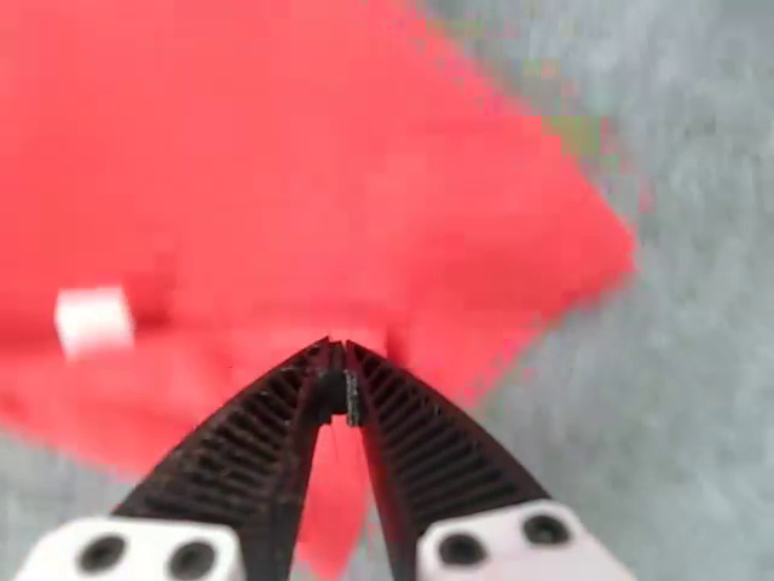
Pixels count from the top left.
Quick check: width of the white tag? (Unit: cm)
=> Maybe 2.3 centimetres.
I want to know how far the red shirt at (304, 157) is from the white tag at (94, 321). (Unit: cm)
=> 8.2 centimetres or so.
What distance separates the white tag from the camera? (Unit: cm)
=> The white tag sits about 17.0 centimetres away.
